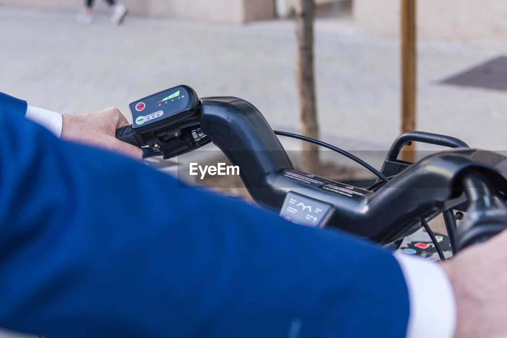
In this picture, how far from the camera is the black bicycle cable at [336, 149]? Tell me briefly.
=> Looks like 100.1cm.
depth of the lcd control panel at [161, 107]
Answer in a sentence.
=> The depth is 100.9cm.
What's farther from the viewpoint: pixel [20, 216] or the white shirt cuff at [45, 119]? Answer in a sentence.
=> It's the white shirt cuff at [45, 119].
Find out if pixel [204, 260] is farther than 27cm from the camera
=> yes
